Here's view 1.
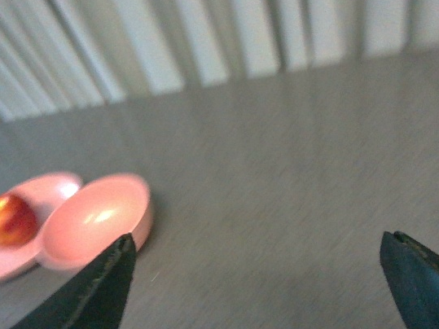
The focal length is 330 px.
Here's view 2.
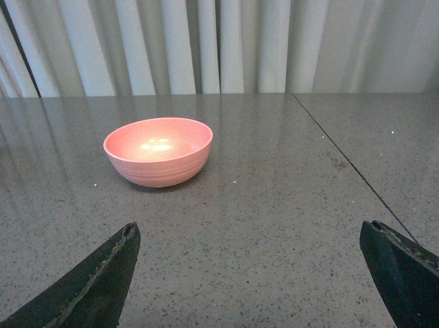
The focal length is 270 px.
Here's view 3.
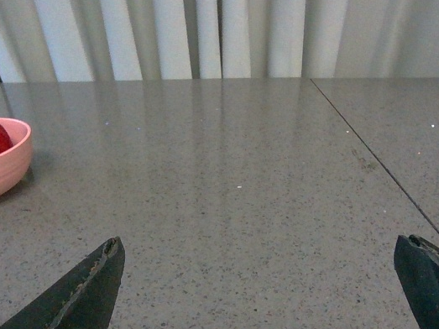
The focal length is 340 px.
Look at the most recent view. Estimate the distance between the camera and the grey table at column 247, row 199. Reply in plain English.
I'd say 13.0 in.
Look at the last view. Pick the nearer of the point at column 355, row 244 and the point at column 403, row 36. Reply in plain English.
The point at column 355, row 244, I think.
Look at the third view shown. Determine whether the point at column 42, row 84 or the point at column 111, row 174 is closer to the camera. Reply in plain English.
The point at column 111, row 174.
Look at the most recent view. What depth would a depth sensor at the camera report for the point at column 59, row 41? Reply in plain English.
The depth is 27.2 in.
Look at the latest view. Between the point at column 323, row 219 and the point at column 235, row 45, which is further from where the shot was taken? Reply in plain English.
The point at column 235, row 45 is farther.
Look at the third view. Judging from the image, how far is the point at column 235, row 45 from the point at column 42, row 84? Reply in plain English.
My estimate is 16.4 in.
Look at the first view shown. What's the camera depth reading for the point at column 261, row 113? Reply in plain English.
The point at column 261, row 113 sits about 22.2 in away.
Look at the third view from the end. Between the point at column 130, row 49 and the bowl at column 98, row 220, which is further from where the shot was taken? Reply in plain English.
The point at column 130, row 49, by depth.
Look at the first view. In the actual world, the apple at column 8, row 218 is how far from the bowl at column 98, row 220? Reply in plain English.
Just about 4.5 in.
